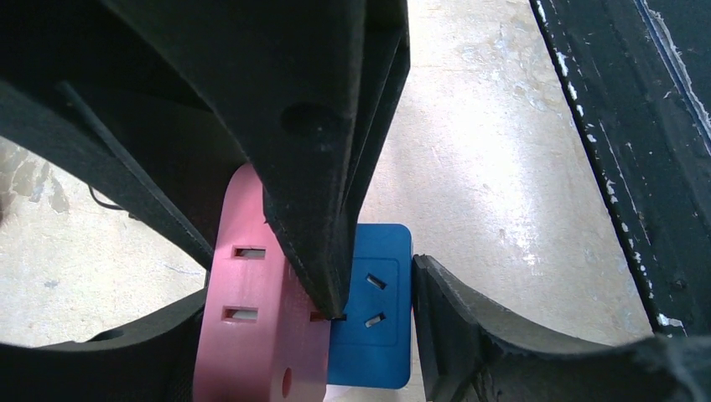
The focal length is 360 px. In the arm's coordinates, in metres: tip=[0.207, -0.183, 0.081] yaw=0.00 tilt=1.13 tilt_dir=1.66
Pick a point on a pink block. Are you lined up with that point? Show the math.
Pink block: pixel (262, 349)
Spot straight below the gripper: (341, 263)
Offset right in the image ≈ 0.002 m
Offset up in the image ≈ -0.026 m
Image right, in the arm's axes = (cos(yaw), sin(yaw)) = (cos(0.00), sin(0.00)) = (1.000, 0.000)
Image up, in the arm's axes = (-sin(yaw), cos(yaw)) = (0.000, 1.000)
Move = offset right · image right + offset up · image up = 0.002 · (1.000, 0.000) + (-0.026) · (0.000, 1.000) = (0.002, -0.026) m
Target = tip + move = (0.207, -0.183) + (0.002, -0.026) = (0.209, -0.209) m
Length of the move = √(0.002² + (-0.026)²) = 0.026 m
Lined up (within 0.02 m)? 0.026 ≥ 0.02, so no
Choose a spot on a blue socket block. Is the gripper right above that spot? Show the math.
Blue socket block: pixel (369, 352)
Spot straight below the gripper: (341, 263)
Offset right in the image ≈ 0.013 m
Offset up in the image ≈ -0.033 m
Image right, in the arm's axes = (cos(yaw), sin(yaw)) = (cos(0.00), sin(0.00)) = (1.000, 0.000)
Image up, in the arm's axes = (-sin(yaw), cos(yaw)) = (0.000, 1.000)
Move = offset right · image right + offset up · image up = 0.013 · (1.000, 0.000) + (-0.033) · (0.000, 1.000) = (0.013, -0.033) m
Target = tip + move = (0.207, -0.183) + (0.013, -0.033) = (0.220, -0.216) m
Length of the move = √(0.013² + (-0.033)²) = 0.035 m
Lined up (within 0.02 m)? 0.035 ≥ 0.02, so no
